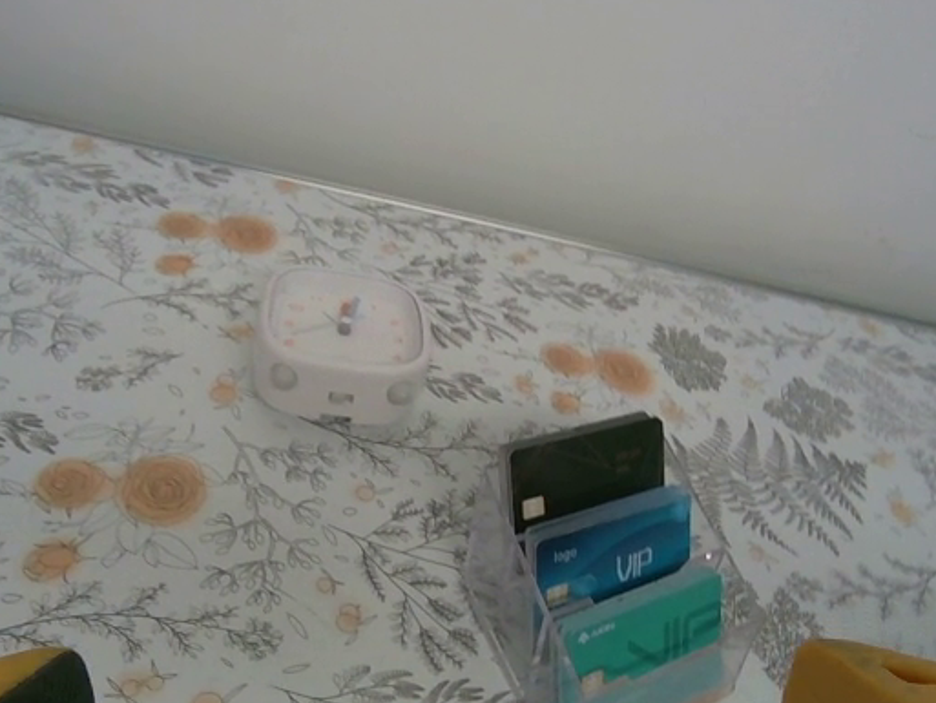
Query: Does the gripper have to shift right to be in line with the card holder at (690,645), which stays put? (yes/no)
Result: yes
Query: The card holder at (690,645) is the goal: which vertical direction on screen gets the white clock there?
Result: down
Query: Judging by the photo, is the white clock more to the left or more to the right than the card holder at (690,645)?
Result: left
